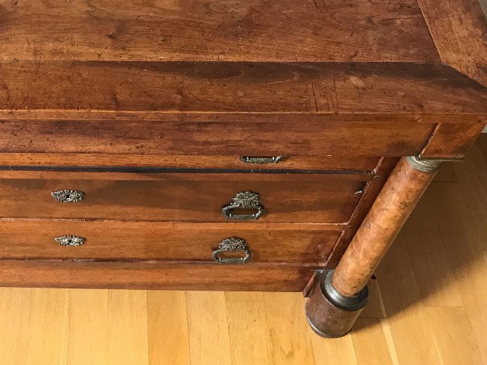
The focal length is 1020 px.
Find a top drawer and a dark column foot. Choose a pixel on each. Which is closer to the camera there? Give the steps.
Top drawer: at (77, 134), depth ≈ 154.4 cm
Dark column foot: at (334, 309), depth ≈ 189.9 cm
Depths: 154.4 < 189.9
Answer: top drawer
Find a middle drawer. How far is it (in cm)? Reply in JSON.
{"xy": [71, 194], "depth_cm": 171.0}
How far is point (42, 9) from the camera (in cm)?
157.7
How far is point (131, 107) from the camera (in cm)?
145.5
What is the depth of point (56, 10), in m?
1.57
